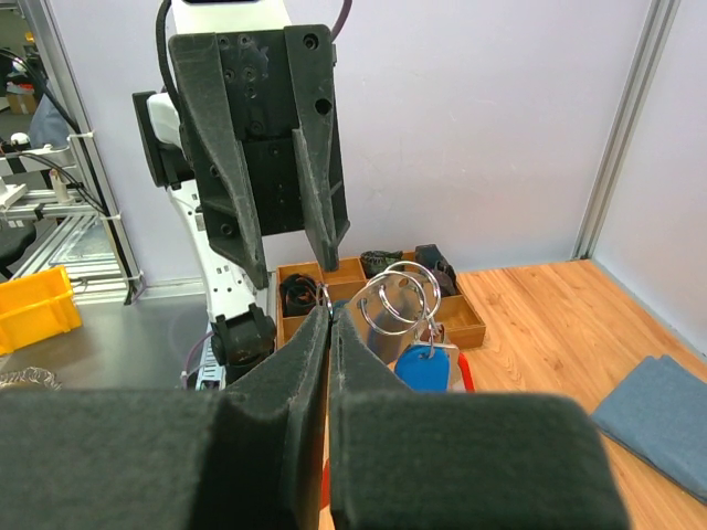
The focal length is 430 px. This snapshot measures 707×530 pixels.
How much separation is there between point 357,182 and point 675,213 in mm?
591

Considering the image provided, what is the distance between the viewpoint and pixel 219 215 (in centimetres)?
21.8

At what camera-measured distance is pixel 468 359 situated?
0.731m

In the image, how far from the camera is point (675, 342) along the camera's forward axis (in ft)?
2.470

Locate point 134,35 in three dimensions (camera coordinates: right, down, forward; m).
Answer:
(-0.346, -0.363, 0.682)

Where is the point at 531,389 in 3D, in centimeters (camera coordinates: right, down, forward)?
(28.7, 20.0, 67.4)

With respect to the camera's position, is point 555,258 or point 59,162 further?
point 555,258

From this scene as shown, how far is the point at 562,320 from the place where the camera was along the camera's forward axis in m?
0.809

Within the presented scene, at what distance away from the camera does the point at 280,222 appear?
0.760 feet

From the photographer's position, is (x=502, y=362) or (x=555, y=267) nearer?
(x=502, y=362)

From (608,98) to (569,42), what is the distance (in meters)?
0.151

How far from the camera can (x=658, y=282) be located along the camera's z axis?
825 millimetres

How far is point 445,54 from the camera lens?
76.3 cm

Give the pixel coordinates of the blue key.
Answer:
(425, 368)

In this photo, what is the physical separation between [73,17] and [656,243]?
109.0 centimetres

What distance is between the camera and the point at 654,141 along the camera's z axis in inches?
31.74

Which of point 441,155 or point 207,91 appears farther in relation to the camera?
point 441,155

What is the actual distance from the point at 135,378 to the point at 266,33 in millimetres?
668
